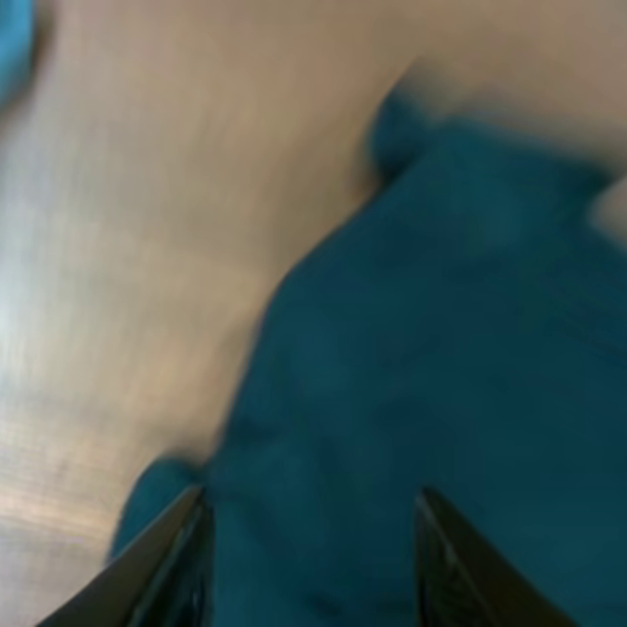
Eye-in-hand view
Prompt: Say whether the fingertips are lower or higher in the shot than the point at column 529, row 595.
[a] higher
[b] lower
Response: [a]

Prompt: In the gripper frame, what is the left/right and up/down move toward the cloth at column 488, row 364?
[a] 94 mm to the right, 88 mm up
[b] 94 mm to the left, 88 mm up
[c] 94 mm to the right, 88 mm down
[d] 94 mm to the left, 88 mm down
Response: [c]

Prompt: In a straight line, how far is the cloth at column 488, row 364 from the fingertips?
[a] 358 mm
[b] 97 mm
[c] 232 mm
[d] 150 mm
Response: [c]

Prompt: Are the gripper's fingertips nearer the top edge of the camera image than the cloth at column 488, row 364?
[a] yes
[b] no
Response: [b]

